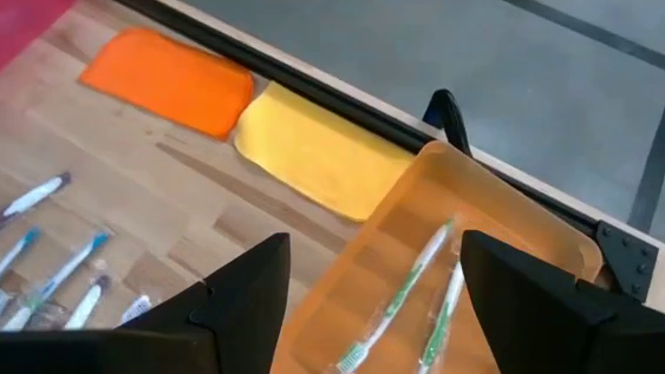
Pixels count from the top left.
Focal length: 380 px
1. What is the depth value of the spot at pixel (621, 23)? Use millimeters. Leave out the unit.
1489
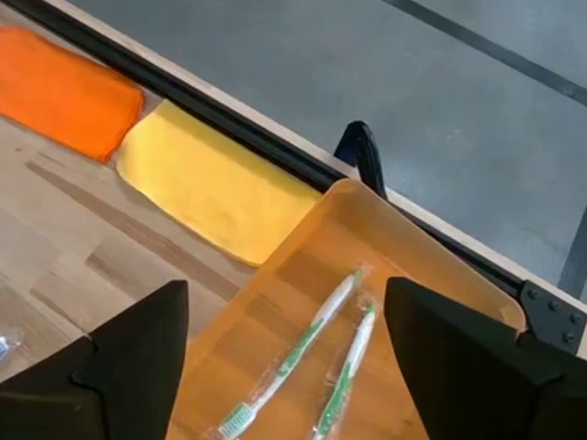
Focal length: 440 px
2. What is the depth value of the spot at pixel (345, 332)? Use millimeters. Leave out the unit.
391
